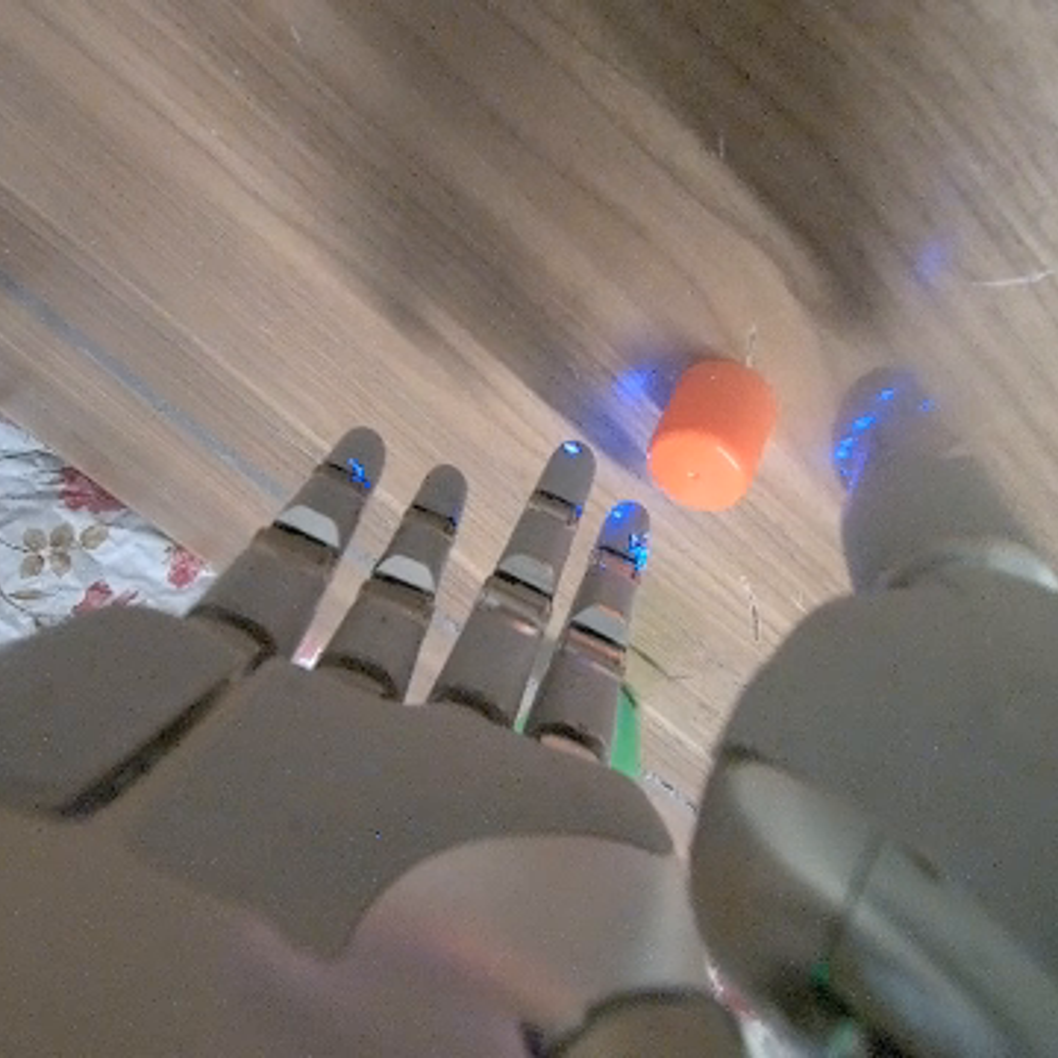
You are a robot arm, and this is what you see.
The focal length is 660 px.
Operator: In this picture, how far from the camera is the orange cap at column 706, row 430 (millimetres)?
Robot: about 151 mm
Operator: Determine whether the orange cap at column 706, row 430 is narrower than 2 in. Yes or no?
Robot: yes
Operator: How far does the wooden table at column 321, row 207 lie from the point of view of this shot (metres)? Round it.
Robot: about 0.19 m
